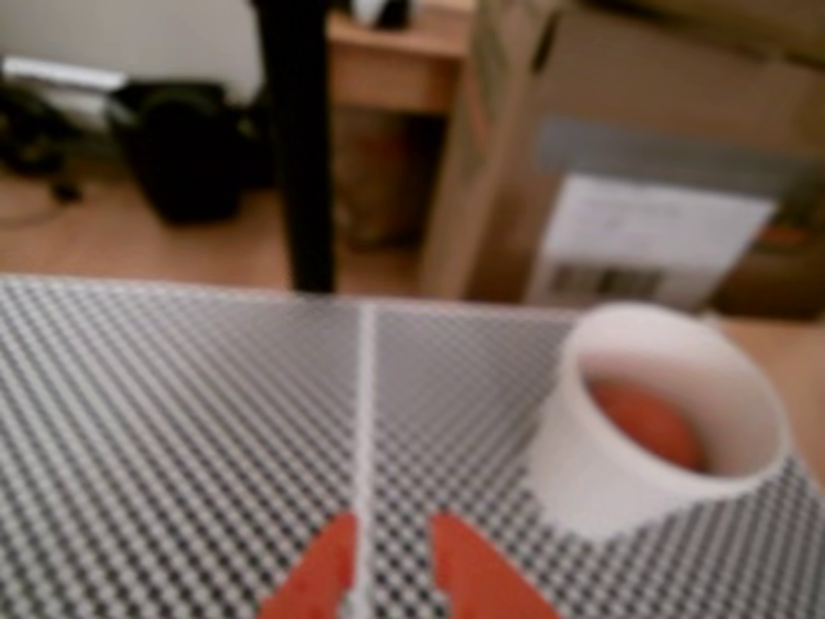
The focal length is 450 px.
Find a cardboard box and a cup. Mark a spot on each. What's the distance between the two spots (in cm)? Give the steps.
Cardboard box: pixel (645, 155), depth ≈ 41.1 cm
Cup: pixel (593, 472), depth ≈ 19.7 cm
Difference in the image plane ≈ 25.4 cm
Depth difference = 41.1 - 19.7 = 21.4 cm
Total distance = sqrt(difference in the image plane^2 + depth difference^2) = sqrt(25.4^2 + 21.4^2) = 33.2 cm
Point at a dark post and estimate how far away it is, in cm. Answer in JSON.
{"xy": [294, 143], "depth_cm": 25.2}
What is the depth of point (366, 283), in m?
1.15
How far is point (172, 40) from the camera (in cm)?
124.6
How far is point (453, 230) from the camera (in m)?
0.57
